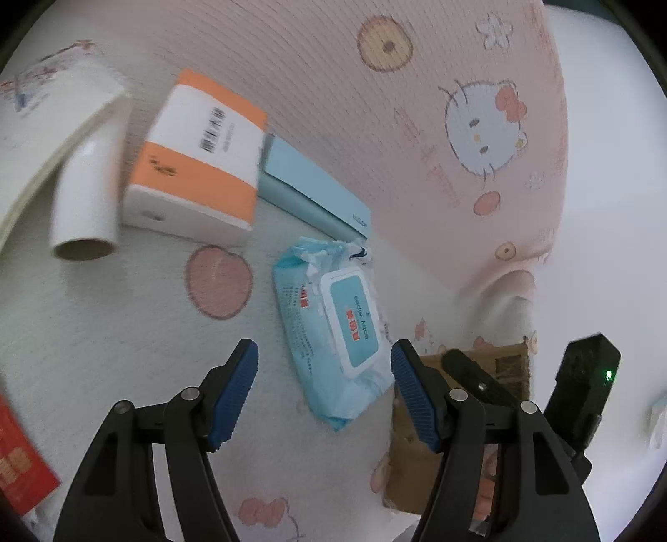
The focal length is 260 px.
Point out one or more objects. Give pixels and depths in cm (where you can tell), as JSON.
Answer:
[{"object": "paper booklet", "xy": [50, 104]}, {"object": "white tube", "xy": [86, 200]}, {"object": "flat light-blue box", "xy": [317, 200], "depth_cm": 22.5}, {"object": "red packet", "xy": [21, 463]}, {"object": "open cardboard box", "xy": [407, 480], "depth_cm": 25.4}, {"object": "orange-and-white box", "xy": [196, 167], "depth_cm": 11.5}]

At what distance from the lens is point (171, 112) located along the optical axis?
0.331ft

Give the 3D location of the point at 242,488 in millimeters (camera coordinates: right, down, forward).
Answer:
(-64, 162, 138)

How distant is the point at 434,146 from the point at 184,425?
354mm

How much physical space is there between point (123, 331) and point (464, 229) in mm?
522

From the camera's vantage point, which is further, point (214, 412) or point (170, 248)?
point (170, 248)

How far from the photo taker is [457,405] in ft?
0.213

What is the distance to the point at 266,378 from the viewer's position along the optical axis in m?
0.185

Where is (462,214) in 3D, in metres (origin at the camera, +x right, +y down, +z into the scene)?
(0.244, -0.112, 0.406)

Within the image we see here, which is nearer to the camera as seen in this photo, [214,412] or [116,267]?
[214,412]

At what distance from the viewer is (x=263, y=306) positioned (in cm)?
19.7

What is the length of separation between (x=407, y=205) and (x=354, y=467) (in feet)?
1.177

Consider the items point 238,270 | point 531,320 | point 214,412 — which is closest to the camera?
point 214,412

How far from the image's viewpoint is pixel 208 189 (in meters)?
0.121

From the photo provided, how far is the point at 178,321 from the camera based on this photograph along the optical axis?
142 mm

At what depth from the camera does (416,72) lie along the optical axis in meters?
0.192

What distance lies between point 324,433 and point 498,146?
17.10 inches

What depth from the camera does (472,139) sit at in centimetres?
27.0
